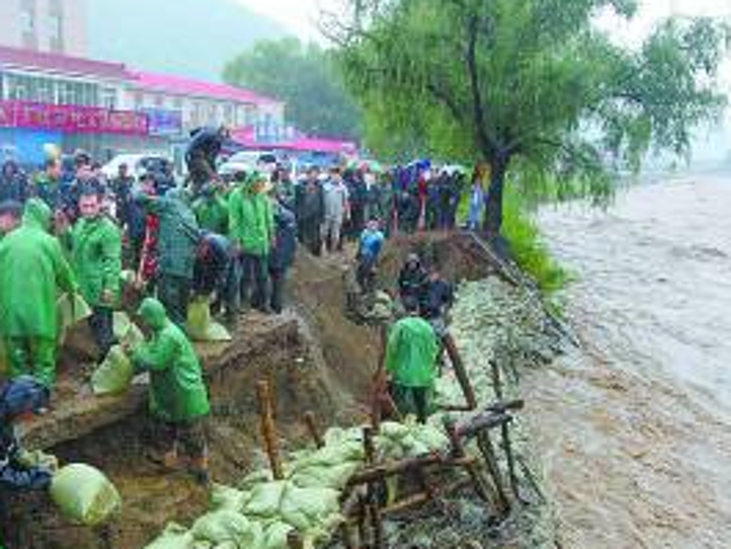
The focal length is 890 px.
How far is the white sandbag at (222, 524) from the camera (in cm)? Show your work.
Opposite edges: (193, 526), (252, 526)
Real size ≈ 33.7 cm
Size in the image = 252 - 193 = 59 px
Distance from the camera = focal length * real size / size in the image = 890 * 33.7 / 59 = 508.4 cm
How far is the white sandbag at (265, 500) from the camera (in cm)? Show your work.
Opposite edges: (242, 511), (287, 482)
Real size ≈ 33.2 cm
Size in the image = sqrt((287 - 242)^2 + (511 - 482)^2) = 54 px
Distance from the camera = focal length * real size / size in the image = 890 * 33.2 / 54 = 547.2 cm
